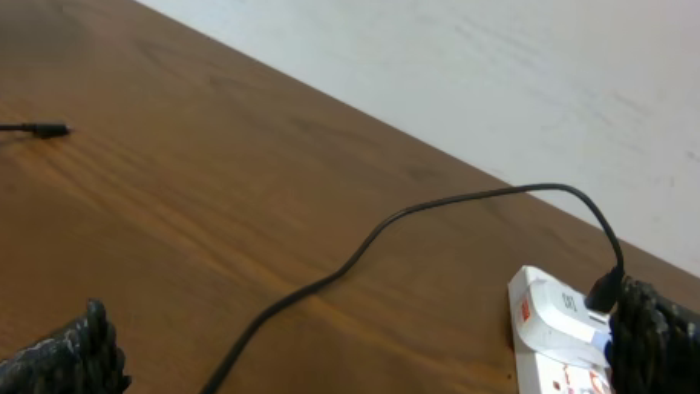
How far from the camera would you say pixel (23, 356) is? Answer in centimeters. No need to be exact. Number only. 8
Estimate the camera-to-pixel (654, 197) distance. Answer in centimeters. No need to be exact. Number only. 59
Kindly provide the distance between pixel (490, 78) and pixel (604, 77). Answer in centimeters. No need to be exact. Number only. 12
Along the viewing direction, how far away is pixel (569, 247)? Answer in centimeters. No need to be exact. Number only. 55
